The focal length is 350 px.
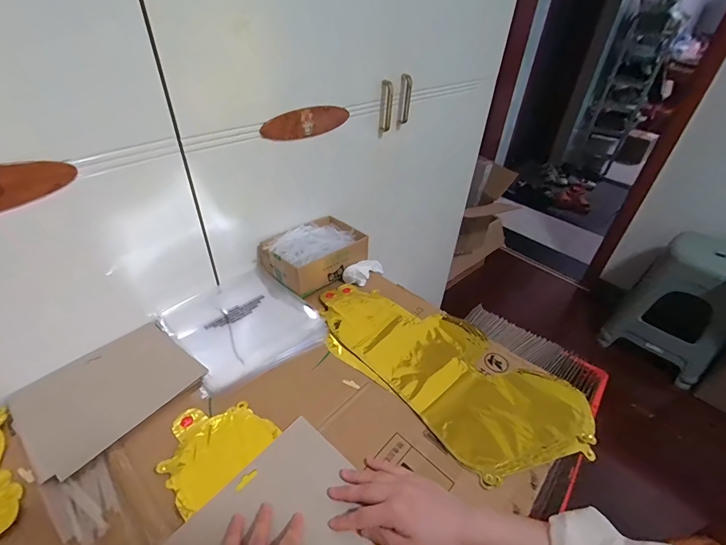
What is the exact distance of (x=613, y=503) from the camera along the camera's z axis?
1277 mm

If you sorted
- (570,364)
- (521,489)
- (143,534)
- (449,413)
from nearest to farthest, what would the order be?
(143,534) → (521,489) → (449,413) → (570,364)

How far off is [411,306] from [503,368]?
7.44 inches

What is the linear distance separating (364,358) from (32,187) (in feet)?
1.557

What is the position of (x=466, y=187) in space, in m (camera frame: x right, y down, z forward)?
(0.381, -0.310, 1.299)

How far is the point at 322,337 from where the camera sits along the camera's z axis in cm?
59.3

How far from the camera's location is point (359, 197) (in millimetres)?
1445

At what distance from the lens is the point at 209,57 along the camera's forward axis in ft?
2.027

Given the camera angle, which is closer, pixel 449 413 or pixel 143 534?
pixel 143 534

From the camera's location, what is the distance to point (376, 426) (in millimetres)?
483

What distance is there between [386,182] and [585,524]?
45.89 inches

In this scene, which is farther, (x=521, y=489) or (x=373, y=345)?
(x=373, y=345)

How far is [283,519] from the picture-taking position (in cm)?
38.9

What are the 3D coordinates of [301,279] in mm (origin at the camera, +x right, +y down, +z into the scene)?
(-113, 12, 652)

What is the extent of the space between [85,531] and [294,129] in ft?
2.018

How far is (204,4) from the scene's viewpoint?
22.32 inches

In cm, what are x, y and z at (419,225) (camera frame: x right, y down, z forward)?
(22.9, -19.1, 143.1)

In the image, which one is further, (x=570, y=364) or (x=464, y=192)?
(x=464, y=192)

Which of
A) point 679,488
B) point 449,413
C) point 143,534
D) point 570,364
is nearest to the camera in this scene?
point 143,534

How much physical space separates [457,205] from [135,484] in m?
1.235

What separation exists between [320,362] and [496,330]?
621 millimetres

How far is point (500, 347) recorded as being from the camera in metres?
0.604

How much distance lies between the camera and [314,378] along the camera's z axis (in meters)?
0.541
